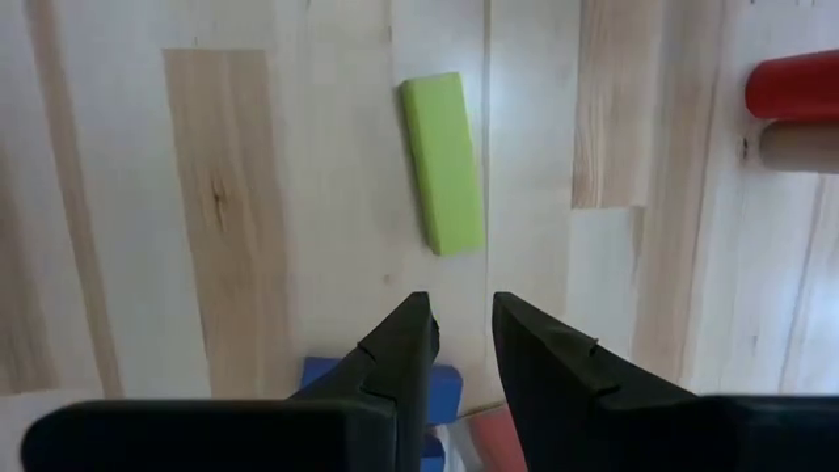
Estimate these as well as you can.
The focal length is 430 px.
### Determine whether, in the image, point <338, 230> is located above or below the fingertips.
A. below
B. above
B

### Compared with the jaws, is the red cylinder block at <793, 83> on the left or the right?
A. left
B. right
B

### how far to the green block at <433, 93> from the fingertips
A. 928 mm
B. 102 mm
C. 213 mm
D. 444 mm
B

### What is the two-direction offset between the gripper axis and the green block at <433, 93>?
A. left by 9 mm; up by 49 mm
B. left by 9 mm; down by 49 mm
A

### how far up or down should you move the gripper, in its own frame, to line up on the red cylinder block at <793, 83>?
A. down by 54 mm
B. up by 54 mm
B

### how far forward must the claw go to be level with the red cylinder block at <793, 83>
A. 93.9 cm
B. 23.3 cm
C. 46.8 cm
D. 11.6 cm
D

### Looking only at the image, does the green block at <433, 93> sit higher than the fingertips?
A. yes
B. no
A

